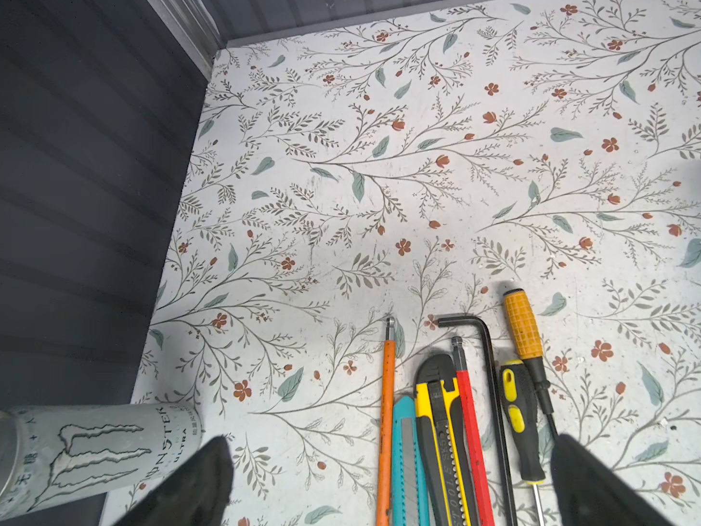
In the real scene, the spot at pixel (626, 212) and the yellow utility knife at (443, 455) are separated by 10.6 inches, point to point.
Of the two, the yellow utility knife at (443, 455) and the silver can at (62, 460), the one nearest the camera is the silver can.
The spot at pixel (30, 54) has a depth from the camera of 13.8 inches.
The spot at pixel (490, 6) appears at a camera distance of 16.4 inches.
Checking the spot at pixel (41, 323) against the spot at pixel (626, 212), the one with less depth is the spot at pixel (626, 212).
